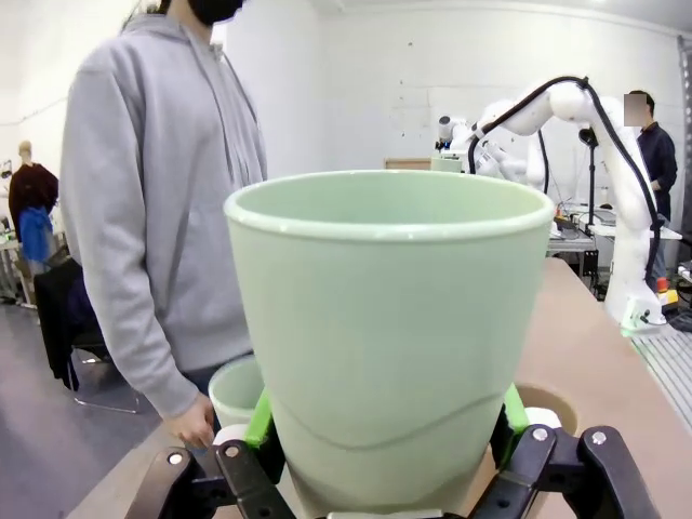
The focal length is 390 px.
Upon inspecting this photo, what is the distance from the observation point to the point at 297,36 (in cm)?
289.8

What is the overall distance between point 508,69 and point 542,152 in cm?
189.5

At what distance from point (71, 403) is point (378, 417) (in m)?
2.527

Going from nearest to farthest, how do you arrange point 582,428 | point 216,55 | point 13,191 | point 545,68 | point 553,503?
point 553,503 → point 582,428 → point 216,55 → point 13,191 → point 545,68

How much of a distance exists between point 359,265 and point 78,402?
2.526 m

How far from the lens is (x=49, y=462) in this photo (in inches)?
53.20

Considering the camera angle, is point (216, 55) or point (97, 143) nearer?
point (97, 143)

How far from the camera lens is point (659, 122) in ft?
10.169

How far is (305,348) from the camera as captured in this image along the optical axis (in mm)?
72

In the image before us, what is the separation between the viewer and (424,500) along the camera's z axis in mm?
91

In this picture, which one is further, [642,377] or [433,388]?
[642,377]

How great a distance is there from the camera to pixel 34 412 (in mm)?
1692

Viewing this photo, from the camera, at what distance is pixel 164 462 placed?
8.5cm

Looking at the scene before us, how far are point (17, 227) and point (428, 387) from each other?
383.8 cm

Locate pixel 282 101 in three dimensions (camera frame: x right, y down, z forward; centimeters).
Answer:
(-47.8, -122.8, 271.8)

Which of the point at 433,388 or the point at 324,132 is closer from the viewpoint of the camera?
the point at 433,388

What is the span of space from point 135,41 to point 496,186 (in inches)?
24.51

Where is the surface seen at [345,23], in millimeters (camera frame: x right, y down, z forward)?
(-17, -2444, 3429)

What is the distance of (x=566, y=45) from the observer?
3116 millimetres

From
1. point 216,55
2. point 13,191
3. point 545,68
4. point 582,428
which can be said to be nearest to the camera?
point 582,428

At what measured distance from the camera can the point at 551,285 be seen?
903mm

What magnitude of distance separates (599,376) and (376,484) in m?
0.599

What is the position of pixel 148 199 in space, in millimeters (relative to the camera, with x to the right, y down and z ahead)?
(-298, -100, 533)
